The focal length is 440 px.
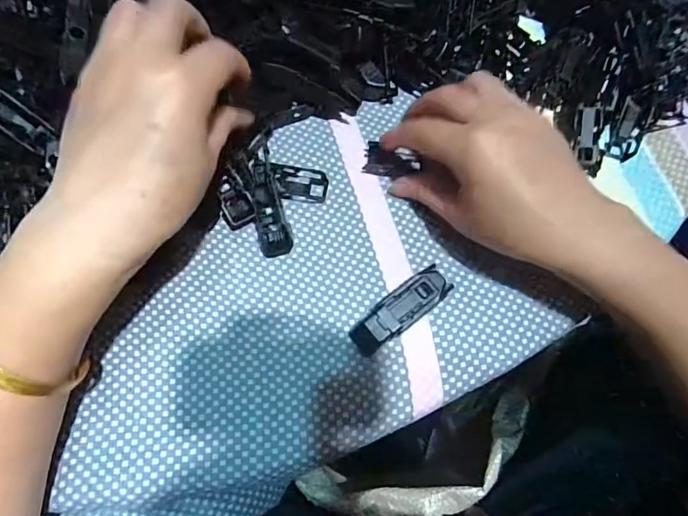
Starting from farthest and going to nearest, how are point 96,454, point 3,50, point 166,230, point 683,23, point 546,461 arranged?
point 546,461
point 683,23
point 3,50
point 96,454
point 166,230

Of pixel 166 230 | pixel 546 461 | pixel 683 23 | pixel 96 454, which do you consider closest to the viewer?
pixel 166 230

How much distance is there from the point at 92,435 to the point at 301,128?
226 mm

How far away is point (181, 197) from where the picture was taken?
20.0cm

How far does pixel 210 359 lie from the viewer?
252mm

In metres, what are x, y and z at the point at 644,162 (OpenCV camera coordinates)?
(0.210, -0.067, 0.307)

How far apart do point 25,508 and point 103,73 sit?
0.202 m

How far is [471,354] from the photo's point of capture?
259 millimetres

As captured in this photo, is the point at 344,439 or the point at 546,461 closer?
the point at 344,439

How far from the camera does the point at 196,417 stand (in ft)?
0.796

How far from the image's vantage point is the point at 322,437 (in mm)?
241

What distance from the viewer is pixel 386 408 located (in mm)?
248

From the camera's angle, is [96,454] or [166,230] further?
[96,454]

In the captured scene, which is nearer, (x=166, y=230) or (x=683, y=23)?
(x=166, y=230)

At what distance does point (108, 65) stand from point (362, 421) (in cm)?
21.2

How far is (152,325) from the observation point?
25.8 cm

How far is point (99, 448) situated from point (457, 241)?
0.775 ft

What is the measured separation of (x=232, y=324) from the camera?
260 millimetres

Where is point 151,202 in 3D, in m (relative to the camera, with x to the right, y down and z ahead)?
(-0.083, -0.024, 0.191)

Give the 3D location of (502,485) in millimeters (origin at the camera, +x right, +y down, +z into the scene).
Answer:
(154, 221, 427)

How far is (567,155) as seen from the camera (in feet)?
0.773

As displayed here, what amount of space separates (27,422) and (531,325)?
266 millimetres

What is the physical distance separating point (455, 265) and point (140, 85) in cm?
19.6
